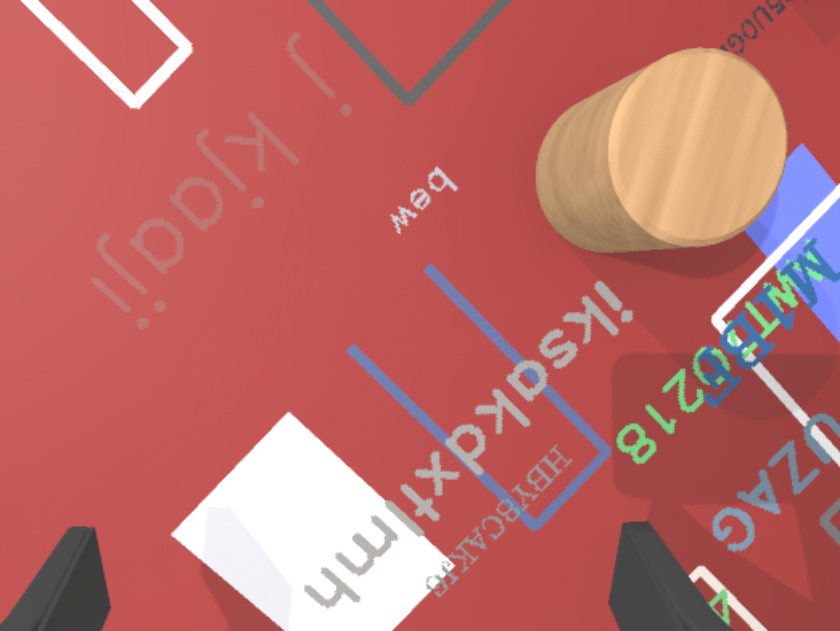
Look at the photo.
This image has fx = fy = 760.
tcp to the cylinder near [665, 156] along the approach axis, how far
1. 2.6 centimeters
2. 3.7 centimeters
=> 2
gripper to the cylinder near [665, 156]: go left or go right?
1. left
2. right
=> 2
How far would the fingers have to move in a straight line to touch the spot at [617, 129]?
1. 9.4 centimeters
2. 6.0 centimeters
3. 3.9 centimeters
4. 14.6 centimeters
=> 1
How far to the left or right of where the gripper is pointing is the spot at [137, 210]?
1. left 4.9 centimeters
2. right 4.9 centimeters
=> 1
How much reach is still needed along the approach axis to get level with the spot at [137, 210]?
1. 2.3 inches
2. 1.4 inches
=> 1
